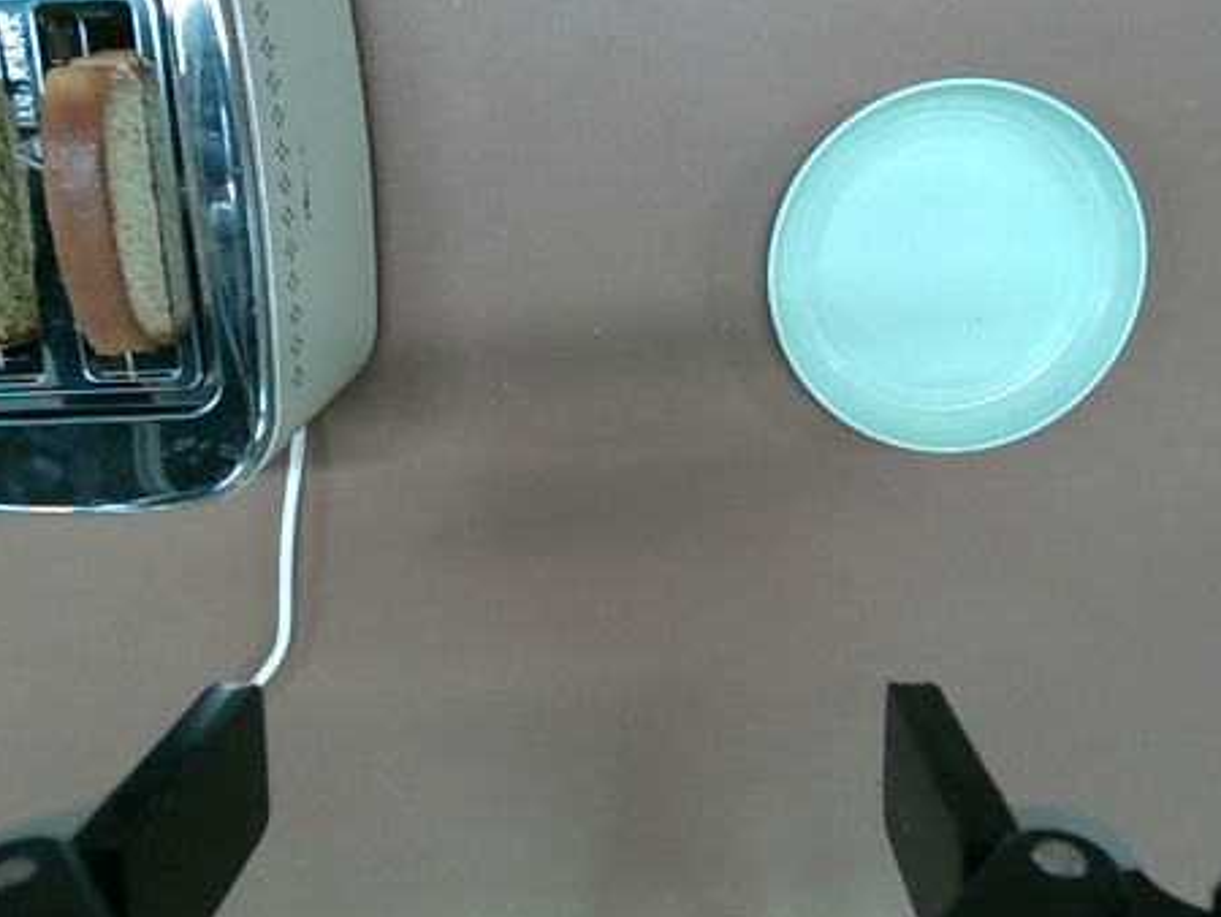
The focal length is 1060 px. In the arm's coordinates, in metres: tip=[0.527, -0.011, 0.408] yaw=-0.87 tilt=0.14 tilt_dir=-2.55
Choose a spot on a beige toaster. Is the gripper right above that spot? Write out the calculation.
Beige toaster: at (297, 161)
Where the gripper would land: (639, 245)
Error right in the picture: about -0.137 m
Error up in the picture: about 0.059 m
Picture right, in the arm's axes = (cos(yaw), sin(yaw)) = (cos(-0.87), sin(-0.87)) = (0.645, -0.764)
Picture up, in the arm's axes = (-sin(yaw), cos(yaw)) = (0.764, 0.645)
Move = error right * picture right + error up * picture up = -0.137 * (0.645, -0.764) + 0.059 * (0.764, 0.645) = (-0.043, 0.143) m
Target = tip + move = (0.527, -0.011) + (-0.043, 0.143) = (0.484, 0.132) m
Distance to move = sqrt((-0.043)^2 + 0.143^2) = 0.149 m
Lined up (within 0.02 m)? 0.149 >= 0.02, so no
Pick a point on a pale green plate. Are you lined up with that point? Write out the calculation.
Pale green plate: at (959, 264)
Where the gripper would land: (639, 245)
Error right in the picture: about 0.173 m
Error up in the picture: about -0.012 m
Picture right, in the arm's axes = (cos(yaw), sin(yaw)) = (cos(-0.87), sin(-0.87)) = (0.645, -0.764)
Picture up, in the arm's axes = (-sin(yaw), cos(yaw)) = (0.764, 0.645)
Move = error right * picture right + error up * picture up = 0.173 * (0.645, -0.764) + (-0.012) * (0.764, 0.645) = (0.102, -0.140) m
Target = tip + move = (0.527, -0.011) + (0.102, -0.140) = (0.629, -0.151) m
Distance to move = sqrt(0.102^2 + (-0.140)^2) = 0.173 m
Lined up (within 0.02 m)? 0.173 >= 0.02, so no
